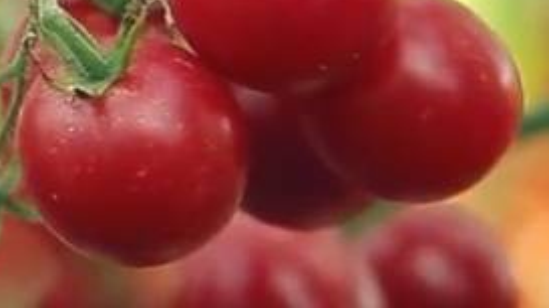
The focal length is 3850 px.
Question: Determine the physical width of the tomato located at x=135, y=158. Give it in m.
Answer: 0.027 m

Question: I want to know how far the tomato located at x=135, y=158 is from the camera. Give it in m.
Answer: 0.464 m

